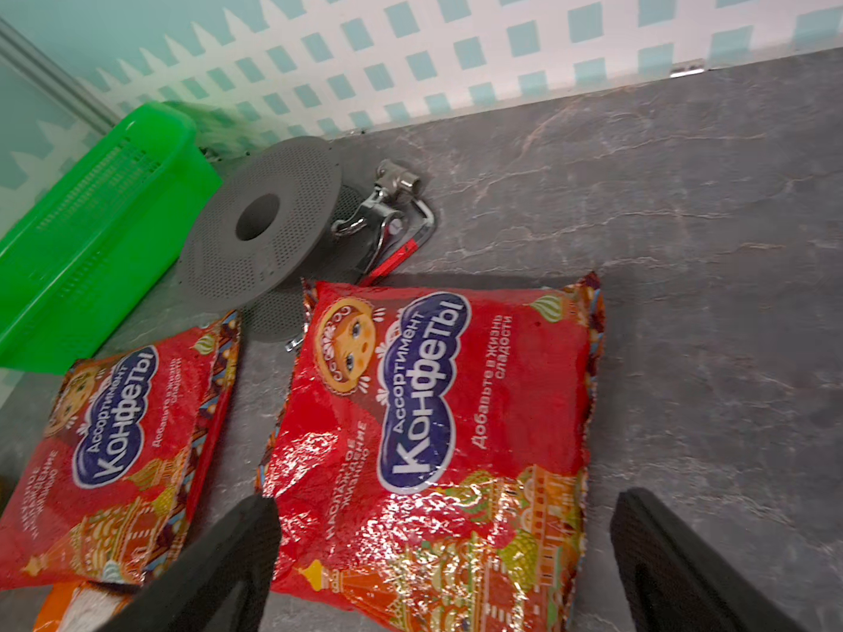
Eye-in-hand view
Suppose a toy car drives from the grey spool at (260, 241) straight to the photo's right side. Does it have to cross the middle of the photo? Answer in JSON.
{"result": "yes"}
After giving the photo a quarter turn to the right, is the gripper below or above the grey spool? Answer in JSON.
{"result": "below"}
